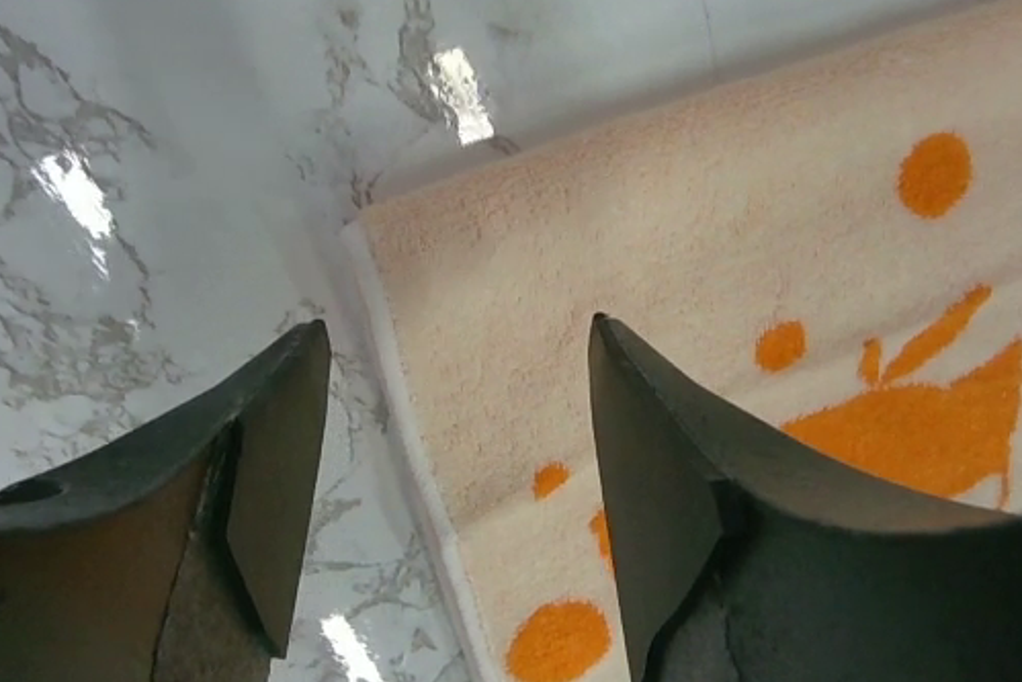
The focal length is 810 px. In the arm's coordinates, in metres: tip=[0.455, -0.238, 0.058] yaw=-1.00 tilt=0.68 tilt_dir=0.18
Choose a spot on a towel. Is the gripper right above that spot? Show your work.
Towel: at (855, 236)
Spot straight below the gripper: (402, 267)
Gap right in the image ≈ 0.133 m
Gap up in the image ≈ -0.004 m
Image right, in the arm's axes = (cos(yaw), sin(yaw)) = (cos(-1.00), sin(-1.00)) = (0.540, -0.841)
Image up, in the arm's axes = (-sin(yaw), cos(yaw)) = (0.841, 0.540)
Move = gap right * image right + gap up * image up = 0.133 * (0.540, -0.841) + (-0.004) * (0.841, 0.540) = (0.068, -0.114) m
New position = tip + move = (0.455, -0.238) + (0.068, -0.114) = (0.523, -0.352) m
Length of the move = sqrt(0.068^2 + (-0.114)^2) = 0.133 m
Lined up (within 0.02 m)? 0.133 >= 0.02, so no
